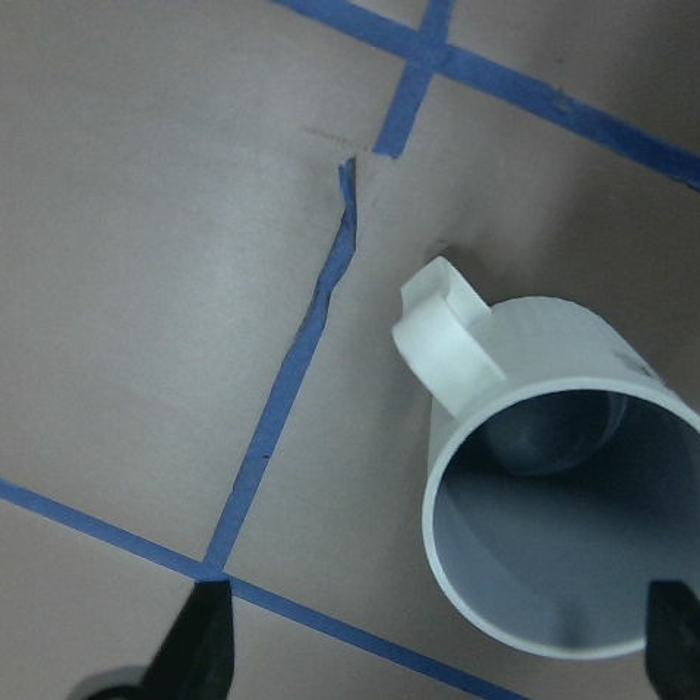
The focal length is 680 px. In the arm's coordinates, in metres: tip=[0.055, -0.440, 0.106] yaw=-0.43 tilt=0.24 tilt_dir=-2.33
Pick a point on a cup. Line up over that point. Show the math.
Cup: pixel (580, 486)
Spot straight below the gripper: (434, 550)
Gap right in the image ≈ 0.057 m
Gap up in the image ≈ -0.028 m, after correcting for the viewing angle (in raw pixels, the point is above the landing spot)
Image right, in the arm's axes = (cos(yaw), sin(yaw)) = (cos(-0.43), sin(-0.43)) = (0.909, -0.417)
Image up, in the arm's axes = (-sin(yaw), cos(yaw)) = (0.417, 0.909)
Move = gap right × image right + gap up × image up = 0.057 × (0.909, -0.417) + (-0.028) × (0.417, 0.909) = (0.040, -0.049) m
Goal = tip + move = (0.055, -0.440) + (0.040, -0.049) = (0.095, -0.489) m
Distance to move = √(0.040² + (-0.049)²) = 0.063 m
Lined up to begin with (within 0.02 m)? 0.063 ≥ 0.02, so no
